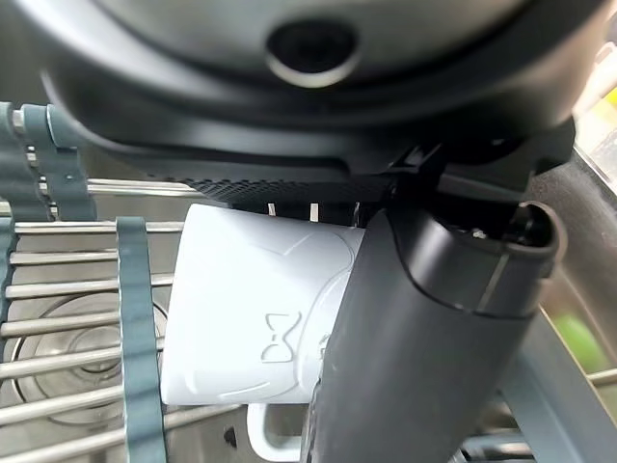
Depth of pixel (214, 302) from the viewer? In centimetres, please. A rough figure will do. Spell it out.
Nine centimetres
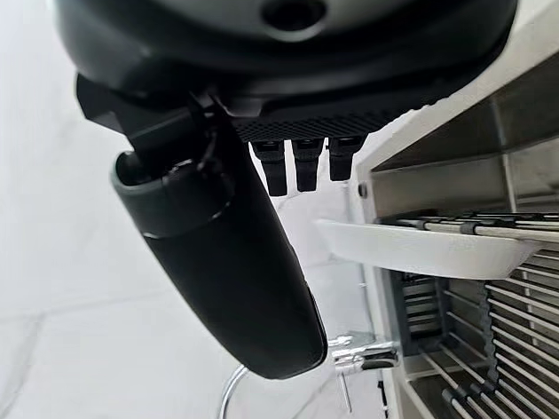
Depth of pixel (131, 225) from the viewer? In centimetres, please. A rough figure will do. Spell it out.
Fifty-one centimetres
